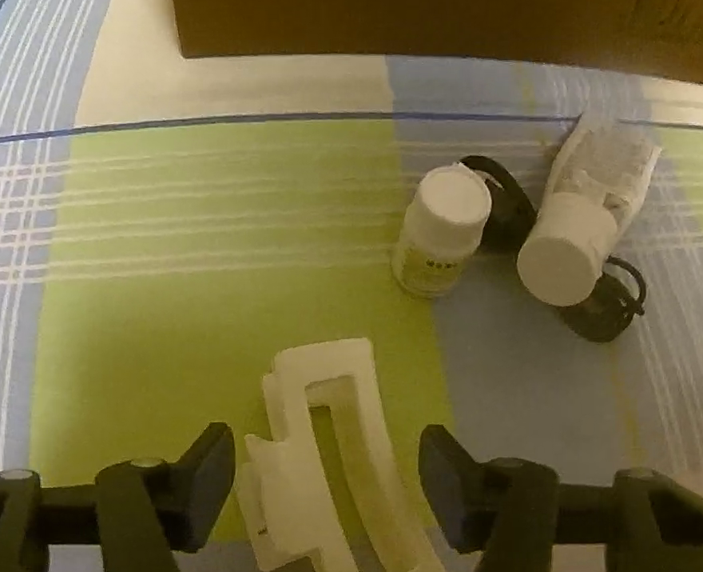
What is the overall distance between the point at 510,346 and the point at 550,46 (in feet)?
0.530

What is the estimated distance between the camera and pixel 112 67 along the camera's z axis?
0.260m

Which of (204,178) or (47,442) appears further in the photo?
(204,178)

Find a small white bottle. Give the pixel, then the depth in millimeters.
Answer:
(440,241), 191 millimeters

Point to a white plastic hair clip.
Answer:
[336,465]

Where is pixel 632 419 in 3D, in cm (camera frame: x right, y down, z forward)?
(10.8, 5.0, 20.6)

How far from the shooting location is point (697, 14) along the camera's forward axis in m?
0.250

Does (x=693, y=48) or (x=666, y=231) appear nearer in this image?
(x=666, y=231)

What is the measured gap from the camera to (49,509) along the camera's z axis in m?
0.085

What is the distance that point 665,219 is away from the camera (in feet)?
0.829

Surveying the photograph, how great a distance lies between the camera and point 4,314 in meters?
0.200

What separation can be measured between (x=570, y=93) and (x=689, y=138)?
0.073 metres

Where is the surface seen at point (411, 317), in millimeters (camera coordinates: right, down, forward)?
(22, 11, 218)

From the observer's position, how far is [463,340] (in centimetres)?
21.5

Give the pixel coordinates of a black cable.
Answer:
(608, 313)

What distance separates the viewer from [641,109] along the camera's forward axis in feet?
0.933

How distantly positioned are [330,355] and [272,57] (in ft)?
0.560

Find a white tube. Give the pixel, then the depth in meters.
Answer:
(584, 209), 0.189 meters

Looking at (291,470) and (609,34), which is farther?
(609,34)

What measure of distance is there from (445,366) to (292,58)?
0.163 m

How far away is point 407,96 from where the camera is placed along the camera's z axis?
10.53 inches
